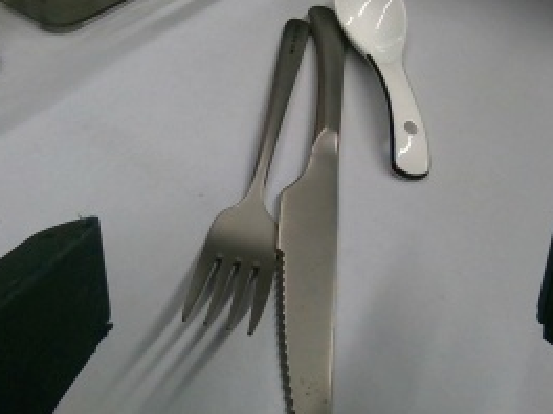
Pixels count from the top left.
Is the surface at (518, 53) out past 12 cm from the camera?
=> yes
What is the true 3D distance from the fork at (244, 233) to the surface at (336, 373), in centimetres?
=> 5.3 cm
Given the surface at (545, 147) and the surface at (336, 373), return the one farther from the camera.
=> the surface at (545, 147)
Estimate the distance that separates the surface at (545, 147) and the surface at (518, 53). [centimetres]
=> 8.4 cm
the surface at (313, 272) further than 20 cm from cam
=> no
